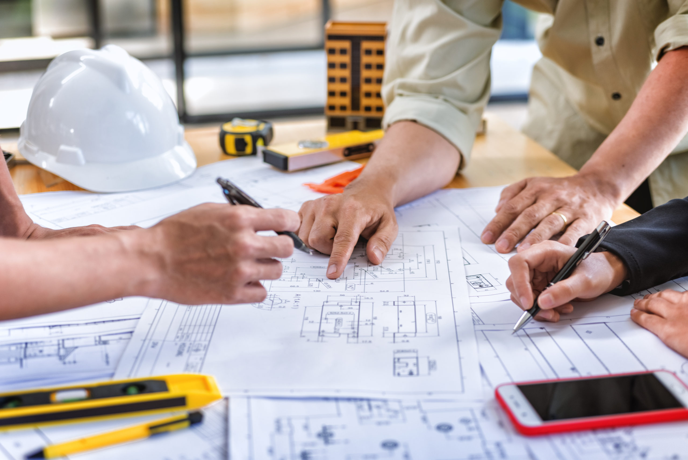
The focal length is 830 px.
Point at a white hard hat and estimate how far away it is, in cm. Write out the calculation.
Pixel: (105, 123)
Edges: (33, 91), (194, 164)
Size in pixels = √((194 − 33)² + (164 − 91)²) = 177 px
Physical size ≈ 24.0 cm
Distance from the camera = focal length × physical size ÷ size in pixels = 830 × 24.0 ÷ 177 = 112.5 cm
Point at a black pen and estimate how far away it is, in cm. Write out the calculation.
Pixel: (569, 269)
Edges: (512, 333), (607, 224)
Size in pixels = √((607 − 512)² + (333 − 224)²) = 145 px
Physical size ≈ 15.2 cm
Distance from the camera = focal length × physical size ÷ size in pixels = 830 × 15.2 ÷ 145 = 87.0 cm
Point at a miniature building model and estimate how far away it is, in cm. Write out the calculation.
Pixel: (355, 74)
Edges: (354, 128), (355, 23)
Size in pixels = √((355 − 354)² + (128 − 23)²) = 105 px
Physical size ≈ 17.5 cm
Distance from the camera = focal length × physical size ÷ size in pixels = 830 × 17.5 ÷ 105 = 138.3 cm
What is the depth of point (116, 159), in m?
1.142
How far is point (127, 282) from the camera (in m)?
0.768
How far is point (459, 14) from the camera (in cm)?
121.0
